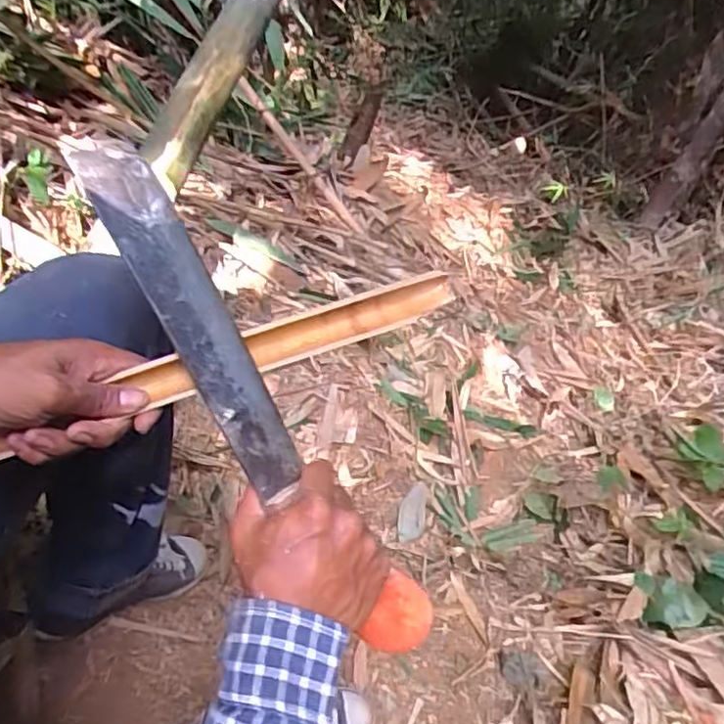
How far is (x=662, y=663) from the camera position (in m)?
0.977

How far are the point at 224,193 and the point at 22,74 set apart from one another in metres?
0.574

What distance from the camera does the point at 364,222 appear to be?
2.173 metres

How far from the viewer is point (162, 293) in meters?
0.408

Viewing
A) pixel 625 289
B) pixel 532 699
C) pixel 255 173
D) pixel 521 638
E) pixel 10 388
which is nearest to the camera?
pixel 10 388

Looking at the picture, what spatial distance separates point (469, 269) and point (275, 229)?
1205 millimetres

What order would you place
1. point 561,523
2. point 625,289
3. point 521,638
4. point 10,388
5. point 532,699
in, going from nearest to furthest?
point 10,388 < point 532,699 < point 521,638 < point 561,523 < point 625,289

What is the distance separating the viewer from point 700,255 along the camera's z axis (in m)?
2.622

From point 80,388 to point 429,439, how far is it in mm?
1173

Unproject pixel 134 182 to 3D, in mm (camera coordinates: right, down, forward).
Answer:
(-144, -114, 412)

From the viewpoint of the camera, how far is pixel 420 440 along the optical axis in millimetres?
1484

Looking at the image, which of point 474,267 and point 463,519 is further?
point 474,267

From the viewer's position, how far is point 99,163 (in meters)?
0.403

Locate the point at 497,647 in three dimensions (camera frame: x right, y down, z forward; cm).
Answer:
(21.0, 44.2, 100.4)

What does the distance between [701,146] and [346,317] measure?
244.4 cm

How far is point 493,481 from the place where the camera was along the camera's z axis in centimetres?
150.7

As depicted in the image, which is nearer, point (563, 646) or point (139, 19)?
point (563, 646)

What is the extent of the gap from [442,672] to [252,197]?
1.377 m

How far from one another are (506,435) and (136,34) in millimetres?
1786

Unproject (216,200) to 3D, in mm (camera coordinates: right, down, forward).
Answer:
(-369, -411, 1654)

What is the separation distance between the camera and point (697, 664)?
0.974 m

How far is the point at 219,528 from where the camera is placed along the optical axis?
1.073m

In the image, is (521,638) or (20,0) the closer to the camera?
(521,638)
